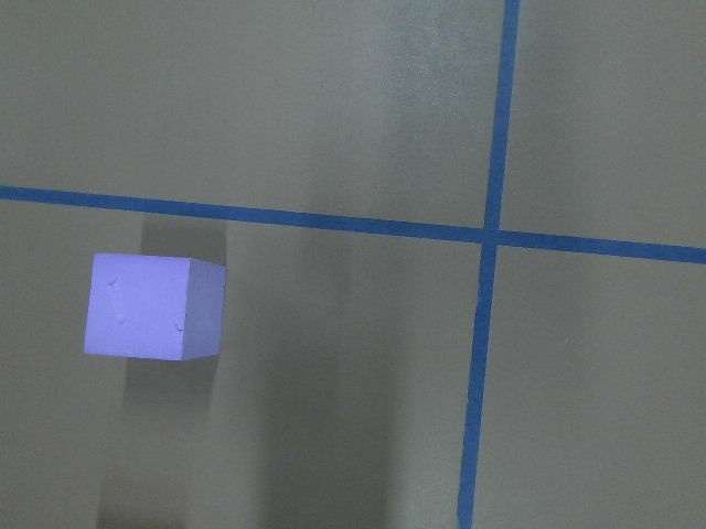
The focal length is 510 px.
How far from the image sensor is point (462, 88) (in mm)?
357

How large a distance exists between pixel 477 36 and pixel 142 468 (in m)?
0.384

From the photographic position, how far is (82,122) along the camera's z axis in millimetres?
386

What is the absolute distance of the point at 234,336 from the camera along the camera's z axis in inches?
14.06

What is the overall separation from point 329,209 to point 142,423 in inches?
7.87

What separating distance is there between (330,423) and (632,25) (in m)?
0.342

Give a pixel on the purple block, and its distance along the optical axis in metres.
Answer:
[154,308], 0.302 metres

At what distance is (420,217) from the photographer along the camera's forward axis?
35.1 cm

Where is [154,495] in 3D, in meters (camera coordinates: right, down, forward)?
(-0.137, 0.162, 0.352)

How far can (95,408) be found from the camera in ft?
1.190

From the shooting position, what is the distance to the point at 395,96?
36.2 centimetres

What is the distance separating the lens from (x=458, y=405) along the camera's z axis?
33.7 cm

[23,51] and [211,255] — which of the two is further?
[23,51]

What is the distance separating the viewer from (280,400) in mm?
349

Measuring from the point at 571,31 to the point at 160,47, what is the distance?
300 mm

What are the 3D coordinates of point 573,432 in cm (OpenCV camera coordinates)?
(14.2, 11.0, 32.8)

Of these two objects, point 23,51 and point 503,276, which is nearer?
point 503,276

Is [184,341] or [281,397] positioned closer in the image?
[184,341]
